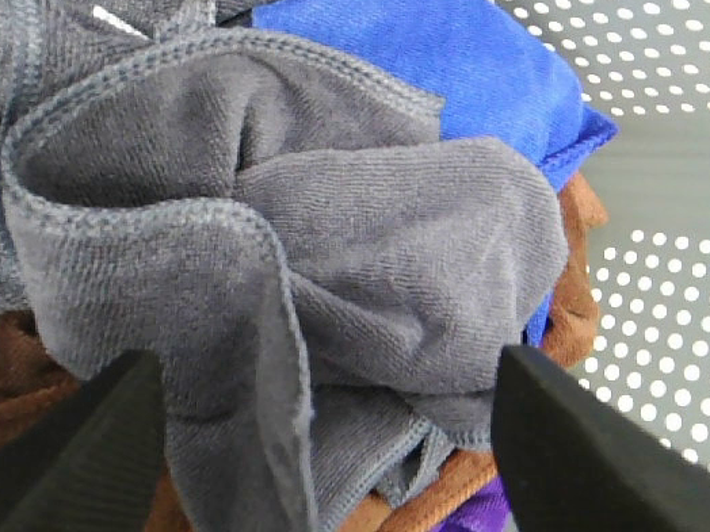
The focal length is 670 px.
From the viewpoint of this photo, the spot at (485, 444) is 19 cm away.
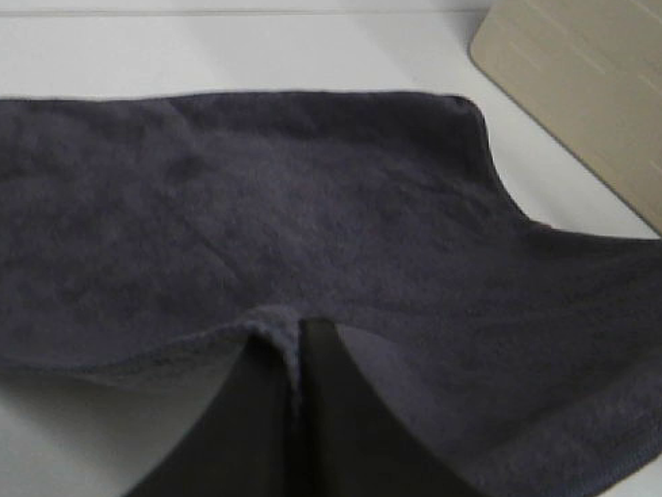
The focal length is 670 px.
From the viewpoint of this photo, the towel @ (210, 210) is 34 cm away.
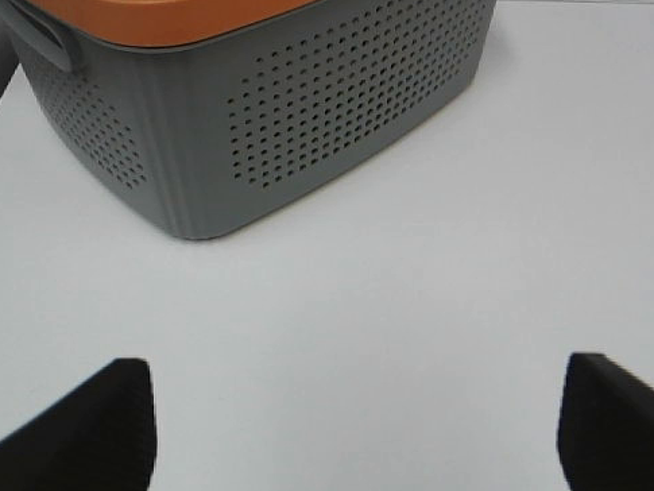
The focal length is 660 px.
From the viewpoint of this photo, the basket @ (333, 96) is 44 cm away.
